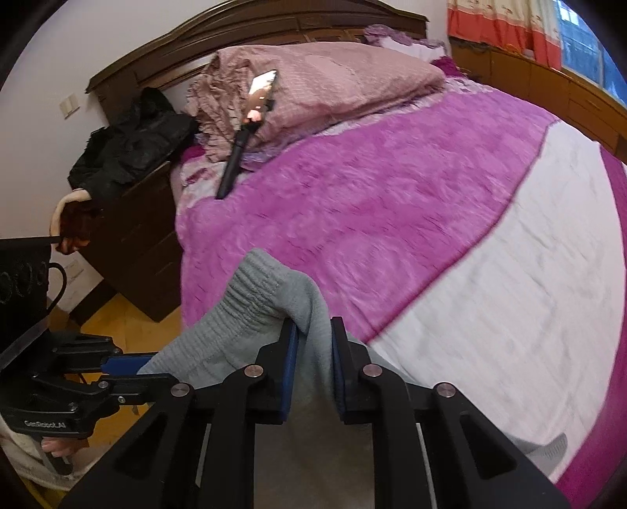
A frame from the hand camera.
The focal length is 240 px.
Which has the larger distance to the camera, the surface at (209, 235) or the stick located at (232, 162)?
The stick located at (232, 162).
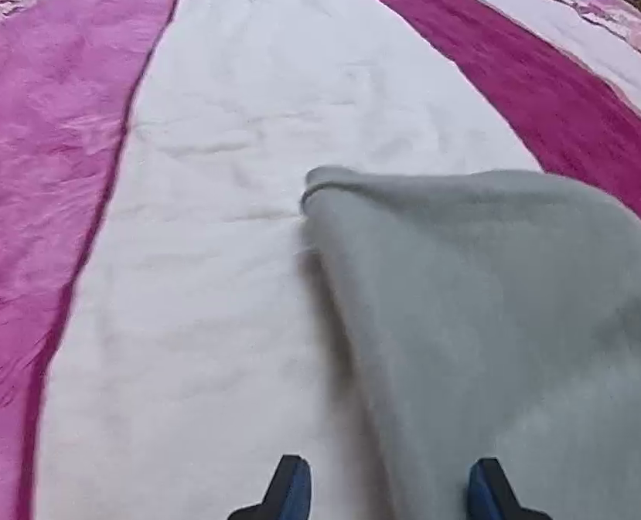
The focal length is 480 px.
Which has the larger distance to the camera, the surface at (305, 433) or the surface at (243, 98)?
The surface at (243, 98).
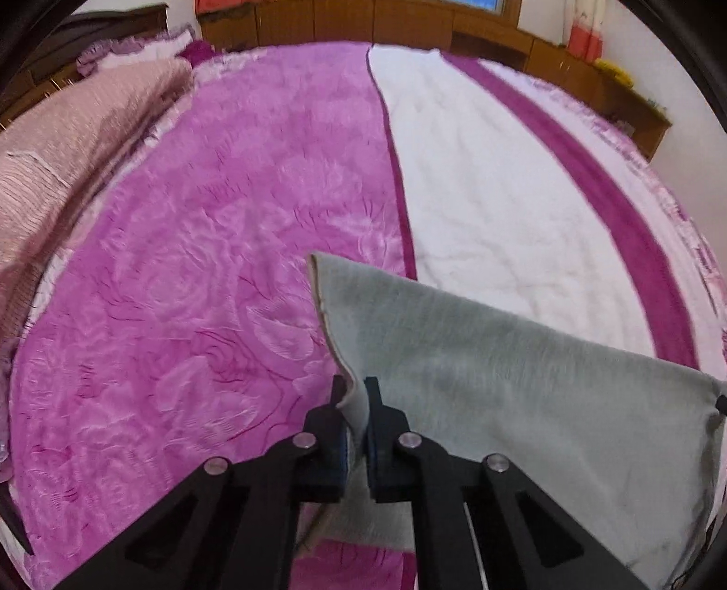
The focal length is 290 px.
Which has the larger distance to the camera, the grey-green pants located at (524, 389) or the surface at (291, 239)?
The surface at (291, 239).
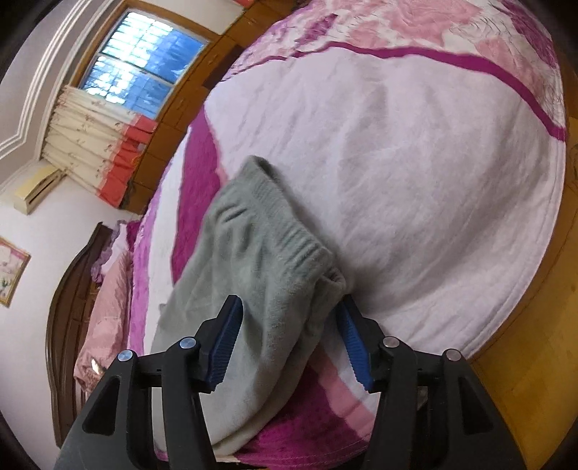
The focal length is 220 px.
Which has the larger distance to the camera, the surface at (141, 86) or the surface at (226, 122)?
The surface at (141, 86).
